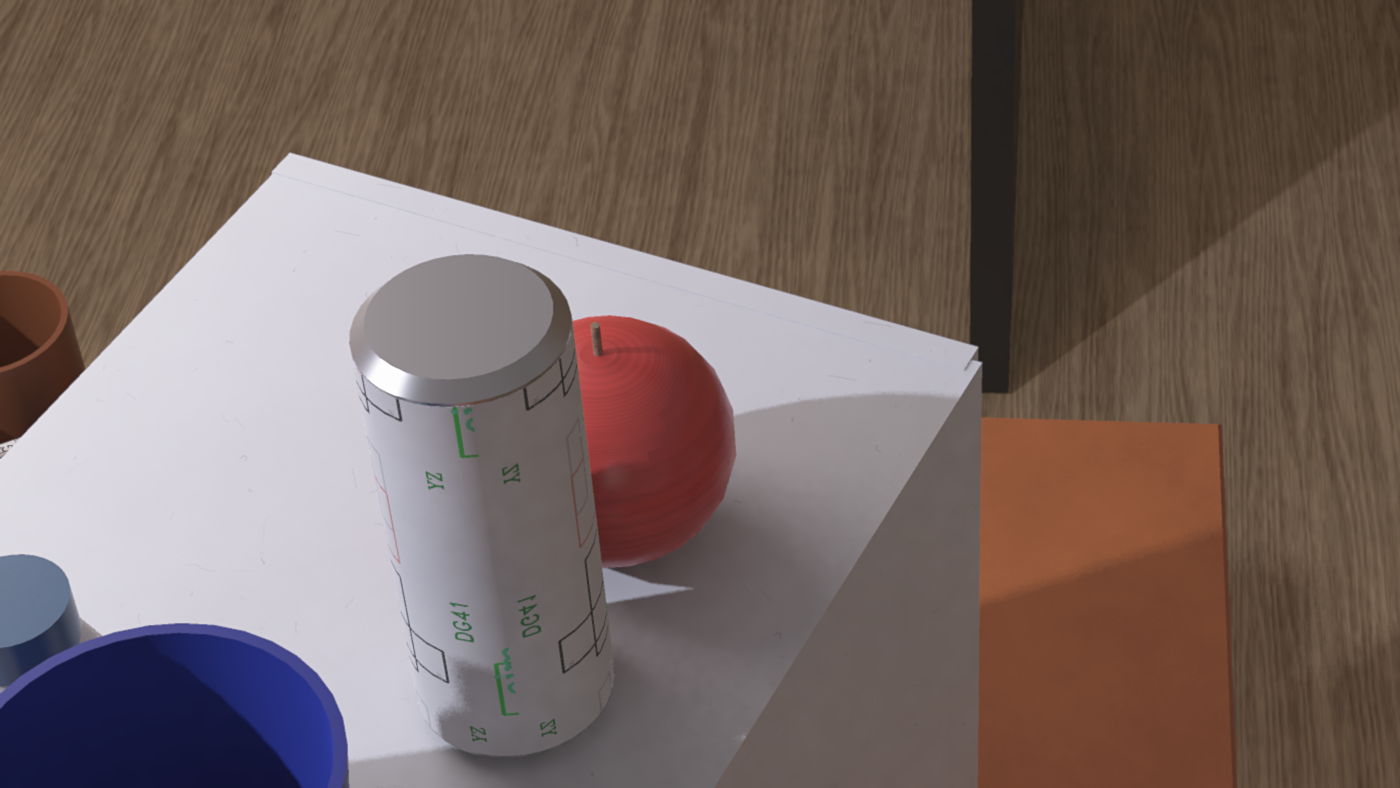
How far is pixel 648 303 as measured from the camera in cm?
87.4

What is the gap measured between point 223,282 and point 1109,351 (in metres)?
1.71

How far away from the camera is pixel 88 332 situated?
263.0 cm

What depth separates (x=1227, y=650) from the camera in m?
1.18

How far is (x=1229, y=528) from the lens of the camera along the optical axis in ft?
7.74

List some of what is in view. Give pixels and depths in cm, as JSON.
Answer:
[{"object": "can", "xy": [487, 501], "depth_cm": 67.4}]

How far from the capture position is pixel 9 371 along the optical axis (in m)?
1.25

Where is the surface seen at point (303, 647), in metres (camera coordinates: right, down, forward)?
(-0.109, 0.069, 0.777)

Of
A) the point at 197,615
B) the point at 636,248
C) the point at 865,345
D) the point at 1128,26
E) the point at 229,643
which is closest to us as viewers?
the point at 229,643

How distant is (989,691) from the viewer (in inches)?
46.26

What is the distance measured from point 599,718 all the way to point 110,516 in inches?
6.56

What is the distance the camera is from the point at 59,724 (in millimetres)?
636

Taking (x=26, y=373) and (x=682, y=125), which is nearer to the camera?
(x=26, y=373)

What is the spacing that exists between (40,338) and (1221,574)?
549mm

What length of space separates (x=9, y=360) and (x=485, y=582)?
692mm

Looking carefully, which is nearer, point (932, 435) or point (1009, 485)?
point (932, 435)

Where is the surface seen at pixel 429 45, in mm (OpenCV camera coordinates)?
(-280, -361, 2935)

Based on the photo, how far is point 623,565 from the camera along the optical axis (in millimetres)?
774
